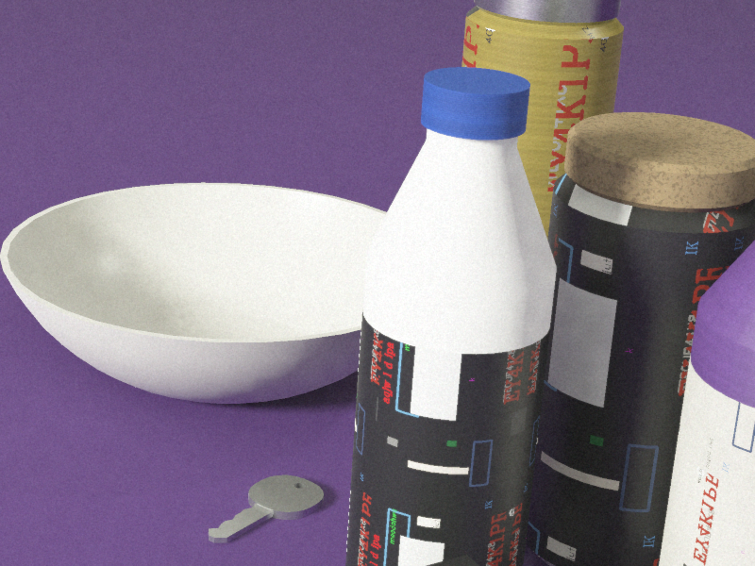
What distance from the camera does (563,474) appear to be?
52.4 cm

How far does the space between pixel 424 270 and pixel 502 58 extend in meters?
0.311

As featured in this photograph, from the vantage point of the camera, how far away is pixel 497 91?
43.7 cm

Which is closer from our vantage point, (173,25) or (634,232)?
(634,232)

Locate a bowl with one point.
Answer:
[201, 286]

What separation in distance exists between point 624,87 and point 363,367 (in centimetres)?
75.8

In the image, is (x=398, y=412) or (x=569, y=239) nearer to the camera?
(x=398, y=412)

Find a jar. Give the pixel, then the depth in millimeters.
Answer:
[629,323], 495 millimeters

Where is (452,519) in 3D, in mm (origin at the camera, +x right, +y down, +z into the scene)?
(22, 70, 467)

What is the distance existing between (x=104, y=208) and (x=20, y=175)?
0.192 m

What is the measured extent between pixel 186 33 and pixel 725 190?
0.831 m

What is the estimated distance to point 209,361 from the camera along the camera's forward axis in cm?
59.1

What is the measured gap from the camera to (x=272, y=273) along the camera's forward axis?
741mm

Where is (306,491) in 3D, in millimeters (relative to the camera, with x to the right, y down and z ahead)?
(-26, 76, 578)

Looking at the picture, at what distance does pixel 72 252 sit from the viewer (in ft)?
2.320

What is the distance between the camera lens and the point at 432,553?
1.546ft

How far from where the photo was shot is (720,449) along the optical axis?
1.485 feet

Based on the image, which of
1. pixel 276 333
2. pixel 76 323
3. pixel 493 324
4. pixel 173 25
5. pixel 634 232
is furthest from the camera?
pixel 173 25

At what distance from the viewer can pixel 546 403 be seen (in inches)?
20.66
